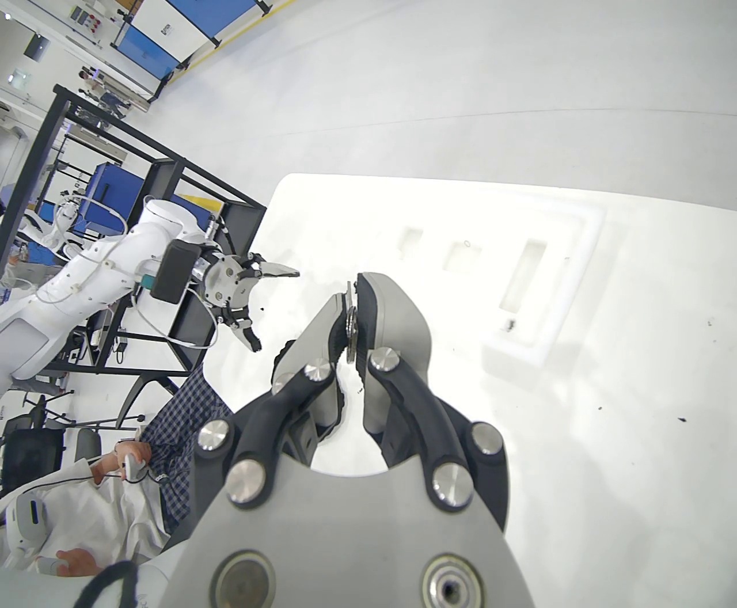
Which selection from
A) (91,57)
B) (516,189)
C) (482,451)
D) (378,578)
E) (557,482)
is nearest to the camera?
(378,578)

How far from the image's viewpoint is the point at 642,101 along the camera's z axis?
0.822 metres

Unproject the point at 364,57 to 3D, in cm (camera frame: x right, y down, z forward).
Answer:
(1.8, -149.9, 168.5)

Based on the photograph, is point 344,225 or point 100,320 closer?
point 344,225

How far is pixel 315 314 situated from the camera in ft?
1.842

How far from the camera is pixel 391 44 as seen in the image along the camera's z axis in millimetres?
1583

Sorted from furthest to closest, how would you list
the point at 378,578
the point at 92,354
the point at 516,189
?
the point at 92,354 > the point at 516,189 > the point at 378,578

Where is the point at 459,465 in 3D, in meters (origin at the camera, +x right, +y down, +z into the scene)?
(0.023, 0.040, 0.061)

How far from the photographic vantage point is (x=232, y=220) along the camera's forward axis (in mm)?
1298

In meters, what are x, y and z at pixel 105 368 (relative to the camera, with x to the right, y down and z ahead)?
(-0.879, 0.264, 0.894)

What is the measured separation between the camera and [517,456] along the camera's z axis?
0.323m

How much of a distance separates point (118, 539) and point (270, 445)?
39.10 inches

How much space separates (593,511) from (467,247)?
0.344 m

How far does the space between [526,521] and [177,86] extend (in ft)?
20.406

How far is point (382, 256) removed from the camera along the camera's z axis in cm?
47.1

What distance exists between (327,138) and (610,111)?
1.379 metres

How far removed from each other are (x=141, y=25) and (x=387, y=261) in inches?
216.57

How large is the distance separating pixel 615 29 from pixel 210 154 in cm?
301.8

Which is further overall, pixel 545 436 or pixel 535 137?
pixel 535 137

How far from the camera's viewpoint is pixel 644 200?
30.4 centimetres

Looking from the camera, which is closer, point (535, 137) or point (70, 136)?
point (535, 137)

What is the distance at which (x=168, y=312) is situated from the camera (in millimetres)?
2258

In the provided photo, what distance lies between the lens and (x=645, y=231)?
0.300 m
